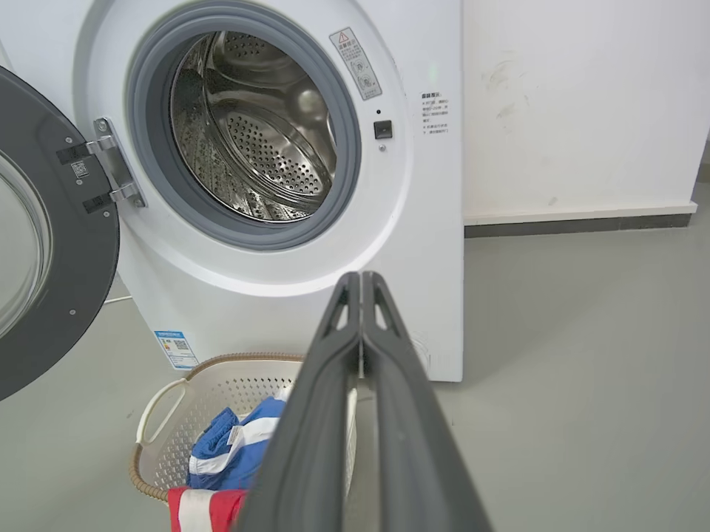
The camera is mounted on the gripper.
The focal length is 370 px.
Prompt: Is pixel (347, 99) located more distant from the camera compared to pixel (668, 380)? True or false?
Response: false

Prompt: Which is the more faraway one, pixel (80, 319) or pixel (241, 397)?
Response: Pixel (241, 397).

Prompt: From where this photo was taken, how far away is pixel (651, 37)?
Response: The depth is 806mm.

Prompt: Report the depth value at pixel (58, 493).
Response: Roughly 624mm from the viewpoint.

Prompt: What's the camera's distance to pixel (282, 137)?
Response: Roughly 877mm from the viewpoint.

